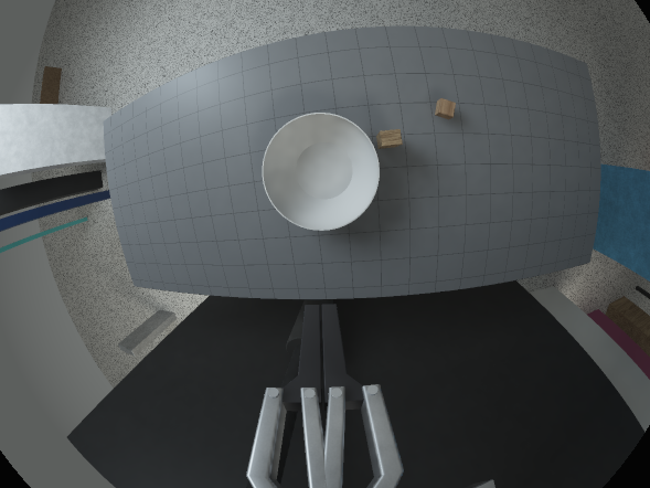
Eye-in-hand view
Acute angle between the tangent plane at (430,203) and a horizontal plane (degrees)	0
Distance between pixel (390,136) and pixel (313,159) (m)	0.149
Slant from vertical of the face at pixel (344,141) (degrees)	53
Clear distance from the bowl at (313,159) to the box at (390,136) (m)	0.011
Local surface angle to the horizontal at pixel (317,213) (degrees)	46
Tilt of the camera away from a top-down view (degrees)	21
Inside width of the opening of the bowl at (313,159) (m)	0.187
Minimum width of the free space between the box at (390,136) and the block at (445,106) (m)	0.089
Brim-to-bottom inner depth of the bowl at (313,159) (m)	0.058
